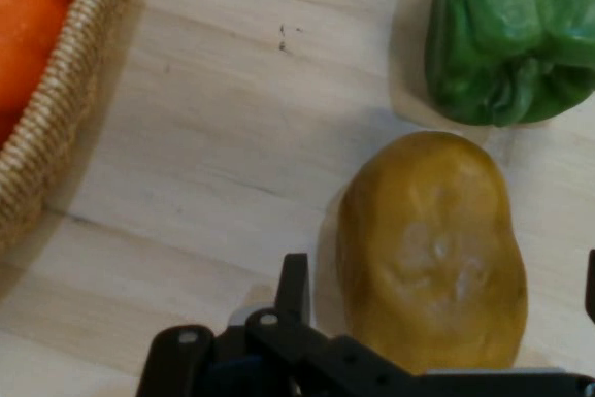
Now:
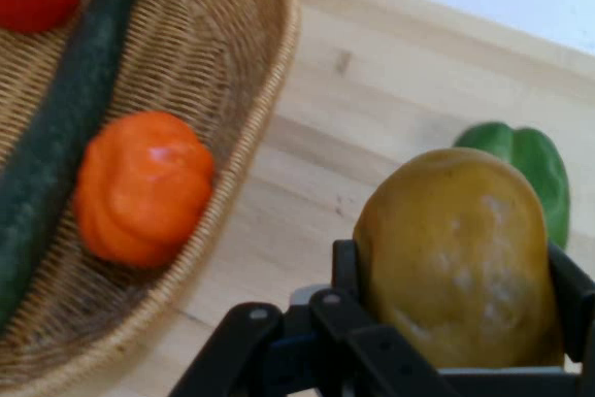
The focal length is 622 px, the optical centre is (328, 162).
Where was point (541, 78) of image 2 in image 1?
out of view
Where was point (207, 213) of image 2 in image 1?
[57, 53]
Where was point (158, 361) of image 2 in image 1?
[37, 285]
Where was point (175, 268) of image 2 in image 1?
[10, 148]
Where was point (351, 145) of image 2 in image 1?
out of view
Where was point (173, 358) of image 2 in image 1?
[60, 279]
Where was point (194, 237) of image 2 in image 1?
[38, 95]
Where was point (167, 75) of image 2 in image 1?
out of view
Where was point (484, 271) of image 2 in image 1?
moved
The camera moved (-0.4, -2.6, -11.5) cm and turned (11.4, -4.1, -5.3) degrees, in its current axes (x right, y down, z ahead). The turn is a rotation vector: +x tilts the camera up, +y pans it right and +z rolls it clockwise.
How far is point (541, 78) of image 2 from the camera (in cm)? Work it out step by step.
Same point in image 1: out of view, so can't triangulate
Depth by eye ≈ 43.6 cm
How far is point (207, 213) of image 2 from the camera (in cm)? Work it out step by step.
Same point in image 1: (57, 53)
Lens distortion: small
Without the rotation = (57, 53) rotated by (-11.4, 4.1, 5.3) degrees = (118, 158)
Shift in x = 118 − 207 = -89 px
Pixels from centre = 118 − 328 = -210 px
Depth = (focal length × move right − pixels from centre × move ahead) / shift = (622 × (-0.4) − (-210) × (-11.5)) / (-89) = (-248.8 − 2415) / (-89) = -2663.8 / (-89) = 29.9 cm
